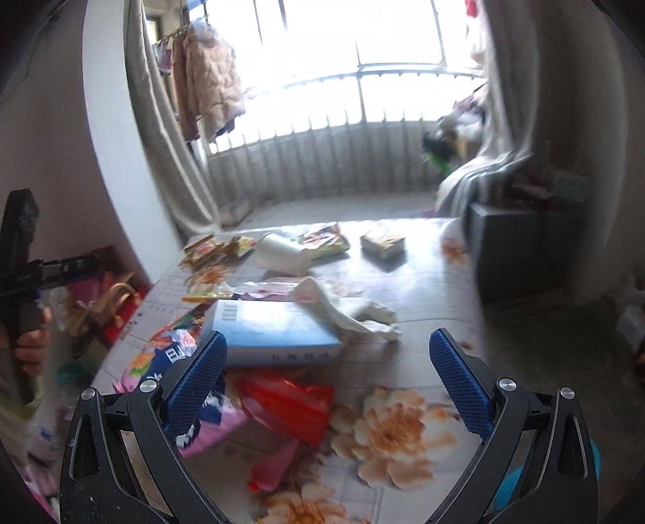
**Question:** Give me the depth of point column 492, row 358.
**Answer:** 67.4 centimetres.

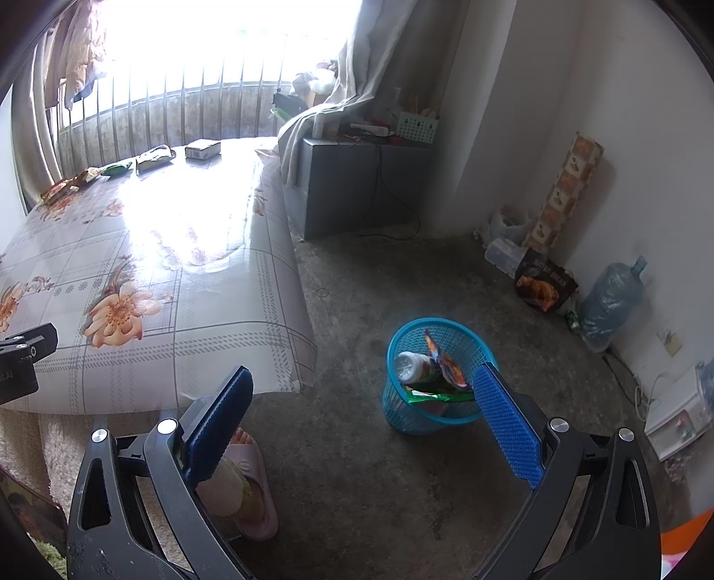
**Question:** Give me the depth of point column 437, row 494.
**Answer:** 52.2 centimetres.

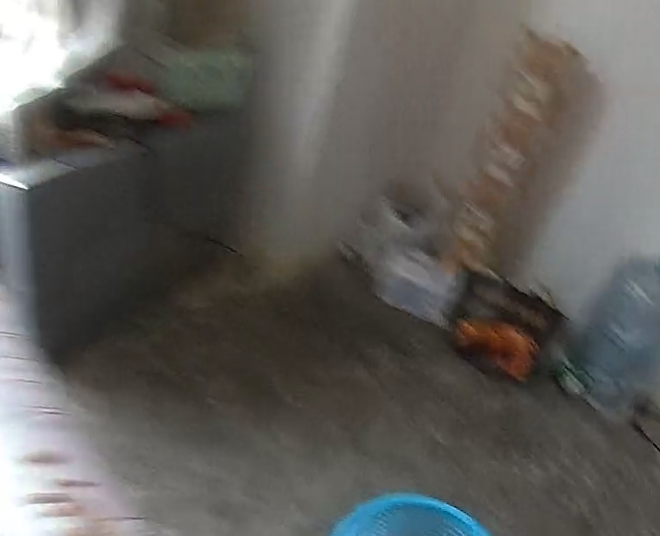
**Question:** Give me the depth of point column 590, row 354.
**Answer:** 136.1 centimetres.

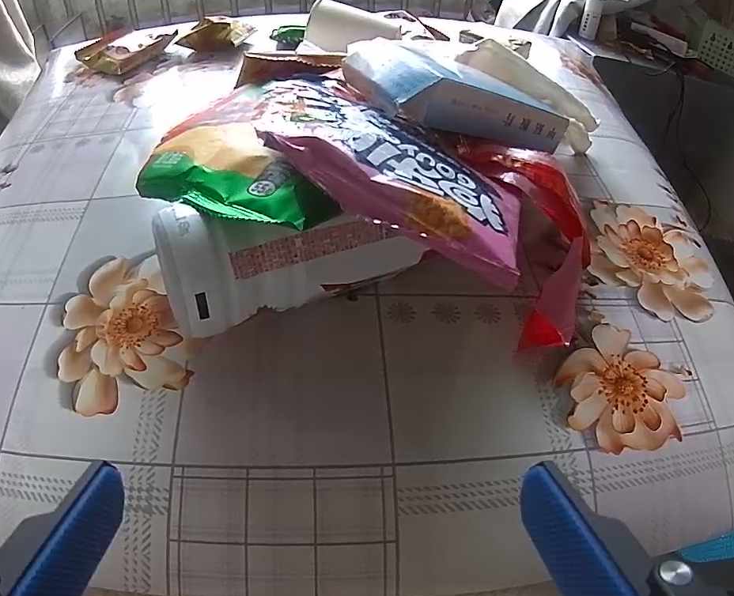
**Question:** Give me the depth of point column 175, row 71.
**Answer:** 45.8 centimetres.

